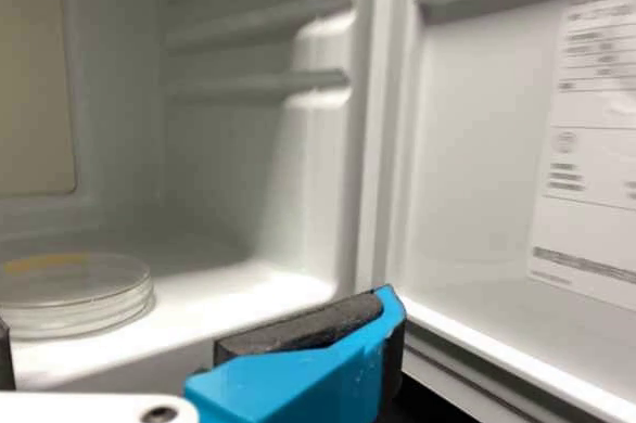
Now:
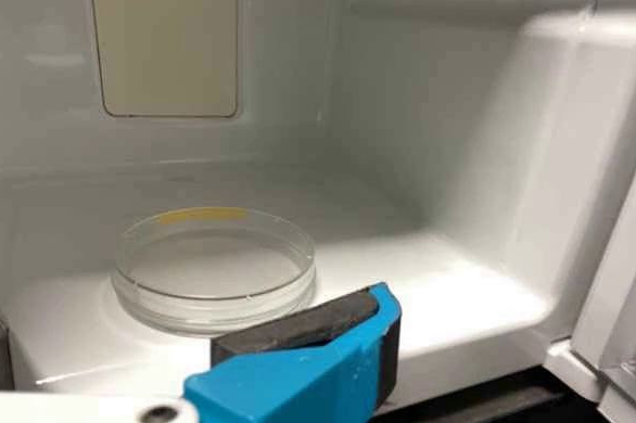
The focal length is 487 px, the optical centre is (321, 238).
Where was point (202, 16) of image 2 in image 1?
[38, 109]
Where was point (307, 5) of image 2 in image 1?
[133, 97]
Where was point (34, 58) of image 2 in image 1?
out of view
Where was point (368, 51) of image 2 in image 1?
[188, 129]
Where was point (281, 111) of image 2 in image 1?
[120, 183]
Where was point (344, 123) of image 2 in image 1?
[178, 188]
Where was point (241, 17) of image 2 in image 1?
[74, 108]
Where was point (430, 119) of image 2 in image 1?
[240, 174]
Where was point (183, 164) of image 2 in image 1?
[28, 237]
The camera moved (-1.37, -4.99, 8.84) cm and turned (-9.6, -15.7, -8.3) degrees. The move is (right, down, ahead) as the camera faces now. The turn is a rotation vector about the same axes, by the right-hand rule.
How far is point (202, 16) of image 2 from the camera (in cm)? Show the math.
In image 1: (38, 109)
Lens distortion: small
Without the rotation = (38, 109) rotated by (9.6, 15.7, 8.3) degrees = (209, 7)
Shift in y = 7 − 16 = -9 px, too small to triangulate
Depth ≈ 39.1 cm
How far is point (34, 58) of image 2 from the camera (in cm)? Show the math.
In image 1: out of view, so can't triangulate
Depth ≈ 36.0 cm
